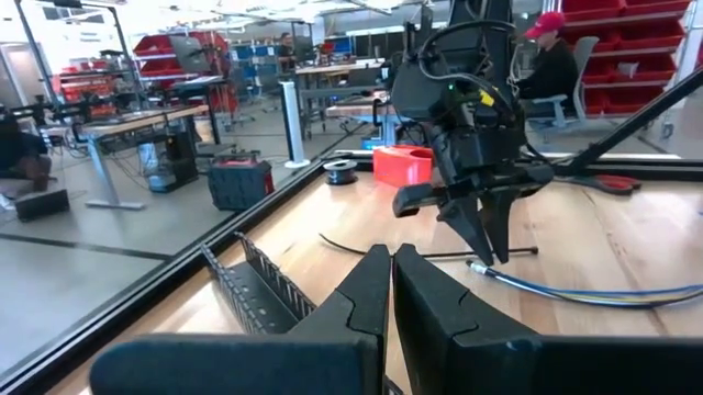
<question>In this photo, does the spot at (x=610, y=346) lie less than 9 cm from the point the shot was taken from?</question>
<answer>yes</answer>
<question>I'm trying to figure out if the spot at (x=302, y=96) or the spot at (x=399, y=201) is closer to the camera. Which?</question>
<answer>the spot at (x=399, y=201)</answer>
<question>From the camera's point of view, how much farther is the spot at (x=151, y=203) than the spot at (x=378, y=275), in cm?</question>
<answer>~318.0 cm</answer>
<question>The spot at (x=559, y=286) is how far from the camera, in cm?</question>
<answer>~37.1 cm</answer>
